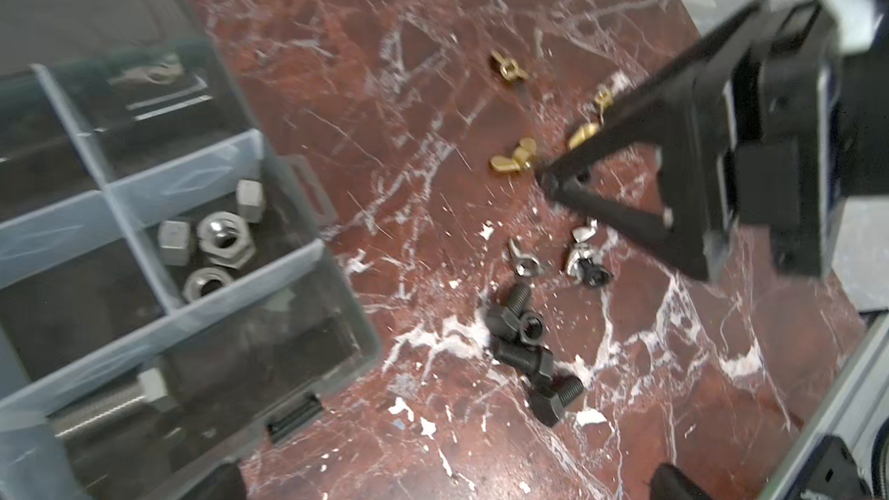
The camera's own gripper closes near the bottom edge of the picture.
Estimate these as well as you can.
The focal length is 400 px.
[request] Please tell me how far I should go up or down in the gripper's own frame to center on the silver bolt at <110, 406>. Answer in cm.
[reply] 5.9 centimeters down
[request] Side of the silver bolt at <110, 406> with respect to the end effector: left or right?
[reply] Left
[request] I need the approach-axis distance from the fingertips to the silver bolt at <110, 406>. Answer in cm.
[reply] About 8.5 centimeters
